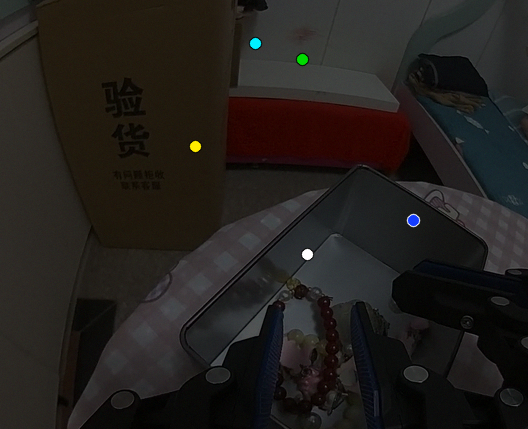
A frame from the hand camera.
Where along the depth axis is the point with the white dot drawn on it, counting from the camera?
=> 20.0 centimeters
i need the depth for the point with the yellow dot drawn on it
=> 77.7 centimeters
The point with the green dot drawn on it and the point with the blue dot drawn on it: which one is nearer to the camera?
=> The point with the blue dot drawn on it
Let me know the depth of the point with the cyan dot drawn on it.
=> 123.2 centimeters
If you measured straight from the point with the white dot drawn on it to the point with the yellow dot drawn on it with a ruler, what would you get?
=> 64.2 centimeters
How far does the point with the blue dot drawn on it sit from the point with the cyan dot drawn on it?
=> 130.0 centimeters
